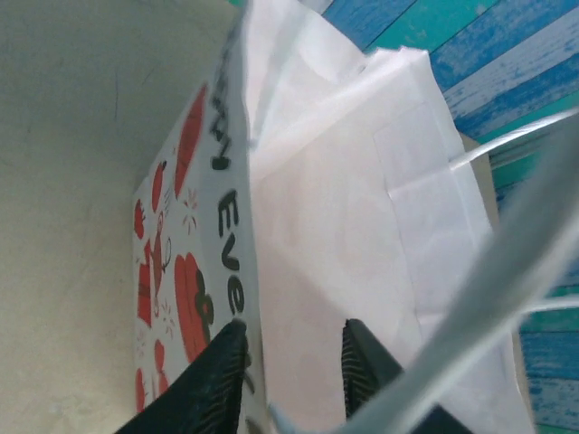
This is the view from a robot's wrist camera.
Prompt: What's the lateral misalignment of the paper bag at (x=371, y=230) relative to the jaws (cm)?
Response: right: 4.7

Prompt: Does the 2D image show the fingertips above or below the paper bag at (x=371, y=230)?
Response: below

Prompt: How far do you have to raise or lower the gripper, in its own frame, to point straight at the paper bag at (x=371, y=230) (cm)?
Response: down: 3.0

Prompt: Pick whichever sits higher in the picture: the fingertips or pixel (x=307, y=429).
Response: the fingertips

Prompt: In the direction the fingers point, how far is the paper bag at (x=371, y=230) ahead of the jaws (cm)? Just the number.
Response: 11.6

